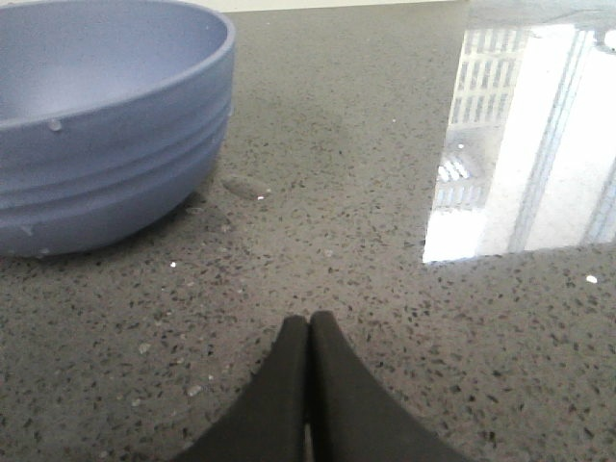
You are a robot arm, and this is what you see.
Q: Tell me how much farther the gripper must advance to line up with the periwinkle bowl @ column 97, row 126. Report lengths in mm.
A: 22 millimetres
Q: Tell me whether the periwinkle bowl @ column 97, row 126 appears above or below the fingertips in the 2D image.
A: Above
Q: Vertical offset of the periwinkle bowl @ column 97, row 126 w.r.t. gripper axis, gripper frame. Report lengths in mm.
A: 51 millimetres up
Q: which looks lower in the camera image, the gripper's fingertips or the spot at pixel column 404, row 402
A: The spot at pixel column 404, row 402
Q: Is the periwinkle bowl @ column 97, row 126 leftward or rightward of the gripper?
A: Left
